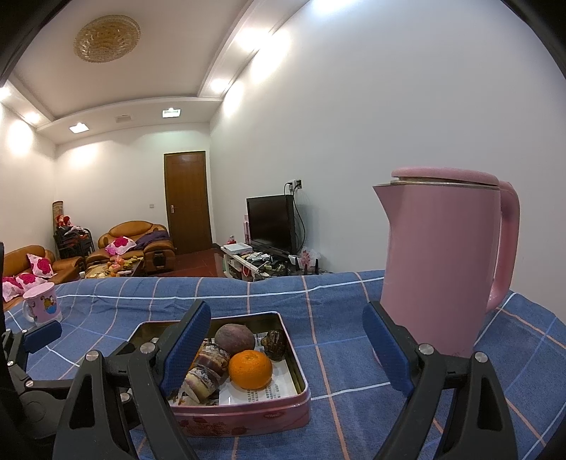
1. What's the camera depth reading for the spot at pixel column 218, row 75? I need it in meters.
about 2.33 m
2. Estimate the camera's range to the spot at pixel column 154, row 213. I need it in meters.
about 3.66 m
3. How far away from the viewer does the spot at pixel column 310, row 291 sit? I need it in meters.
about 0.32 m
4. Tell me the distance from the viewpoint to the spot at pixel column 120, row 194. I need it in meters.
about 3.22 m
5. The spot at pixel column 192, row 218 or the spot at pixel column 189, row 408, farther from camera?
the spot at pixel column 192, row 218
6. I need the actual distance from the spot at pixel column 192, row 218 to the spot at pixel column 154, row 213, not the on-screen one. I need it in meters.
about 0.82 m
